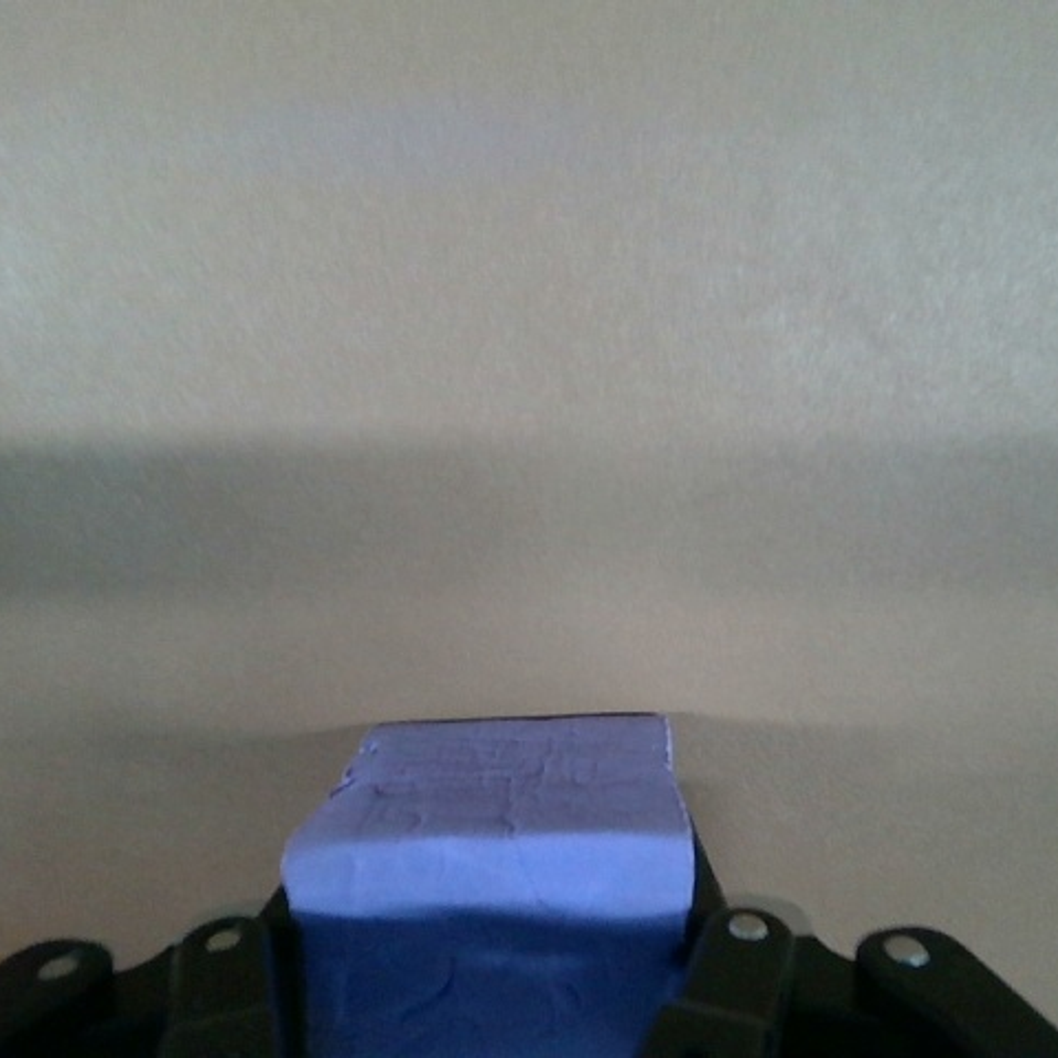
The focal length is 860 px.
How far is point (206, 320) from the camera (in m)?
0.162
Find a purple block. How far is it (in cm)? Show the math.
Position in the image: (490, 880)
Opposite edges: (285, 887), (693, 887)
Apparent span = 693 - 285 = 408 px
Physical span ~ 5.7 cm
Distance from the camera = focal length * physical span / apparent span = 860 * 5.7 / 408 = 12.0 cm
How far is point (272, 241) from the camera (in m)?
0.160
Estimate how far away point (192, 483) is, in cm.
16.7
